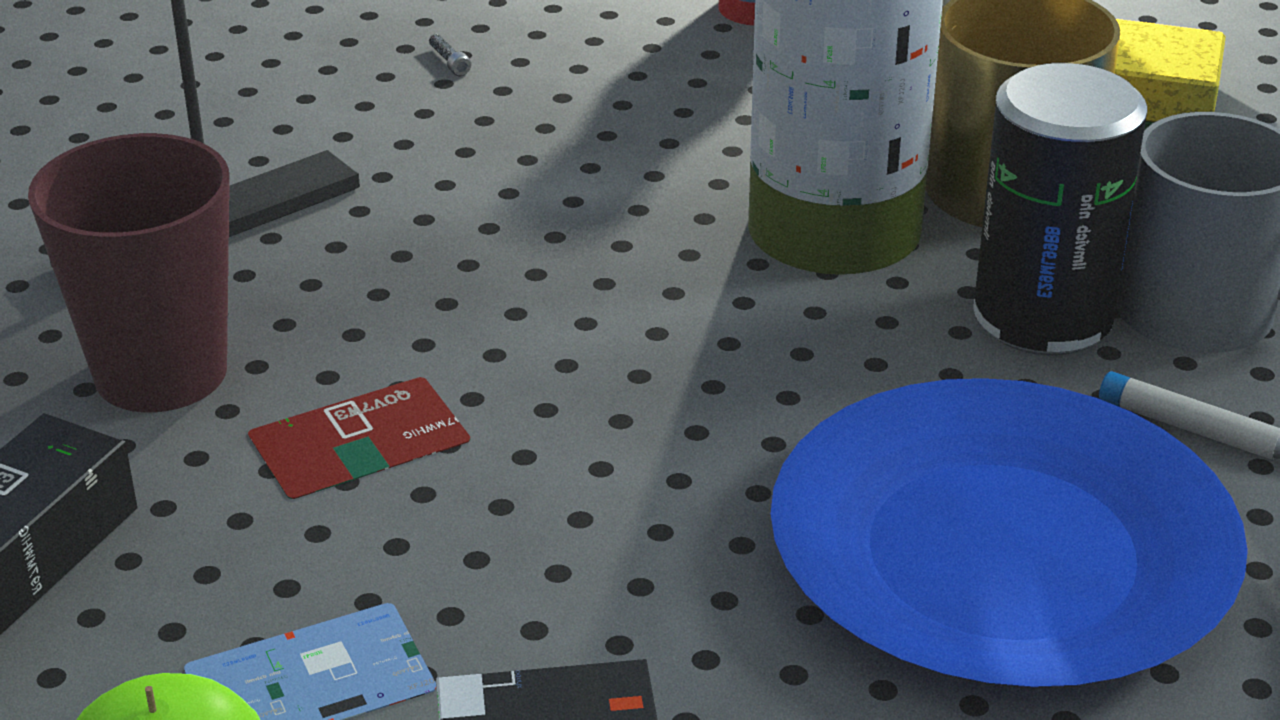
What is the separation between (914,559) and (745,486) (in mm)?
85

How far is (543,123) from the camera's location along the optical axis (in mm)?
1167

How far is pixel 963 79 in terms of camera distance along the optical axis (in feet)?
3.426

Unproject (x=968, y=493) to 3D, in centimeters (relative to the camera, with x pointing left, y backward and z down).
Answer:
(-14.0, -90.4, 5.7)

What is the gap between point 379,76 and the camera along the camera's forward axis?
1.211 metres

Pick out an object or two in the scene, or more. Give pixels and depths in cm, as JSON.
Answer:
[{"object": "card", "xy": [325, 668], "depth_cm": 82.5}, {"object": "plate", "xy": [1009, 532], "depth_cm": 88.4}]

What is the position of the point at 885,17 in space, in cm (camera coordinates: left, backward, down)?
(-11.2, -96.6, -15.6)

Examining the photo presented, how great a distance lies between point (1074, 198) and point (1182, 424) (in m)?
0.111

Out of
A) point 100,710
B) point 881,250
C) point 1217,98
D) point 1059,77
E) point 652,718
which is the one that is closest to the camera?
point 652,718

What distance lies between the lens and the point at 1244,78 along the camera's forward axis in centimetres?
120.7

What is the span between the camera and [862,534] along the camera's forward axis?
0.881 meters

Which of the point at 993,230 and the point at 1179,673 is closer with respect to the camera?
the point at 1179,673

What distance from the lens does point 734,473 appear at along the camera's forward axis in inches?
36.30

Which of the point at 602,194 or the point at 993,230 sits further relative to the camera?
the point at 602,194

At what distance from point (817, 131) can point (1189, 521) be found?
258mm

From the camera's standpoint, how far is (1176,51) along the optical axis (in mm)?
1160

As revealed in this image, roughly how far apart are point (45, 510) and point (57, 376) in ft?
0.486

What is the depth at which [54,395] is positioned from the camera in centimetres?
96.8
